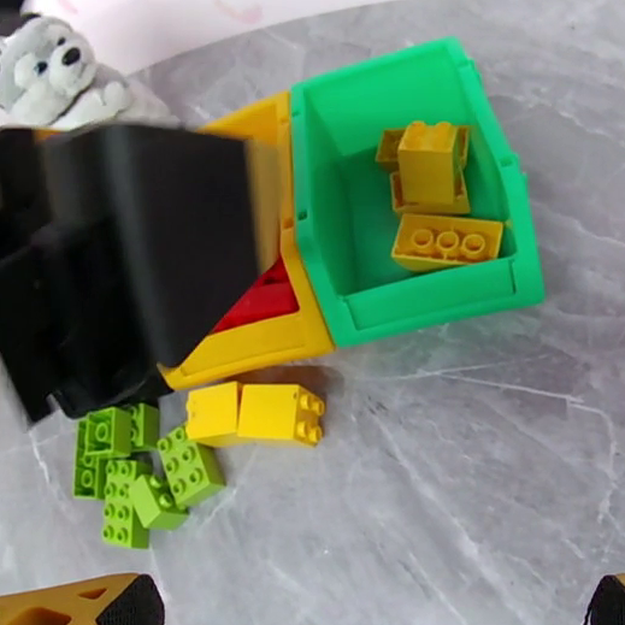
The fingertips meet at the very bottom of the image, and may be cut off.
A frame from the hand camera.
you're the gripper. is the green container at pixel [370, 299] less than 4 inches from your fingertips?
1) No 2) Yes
1) No
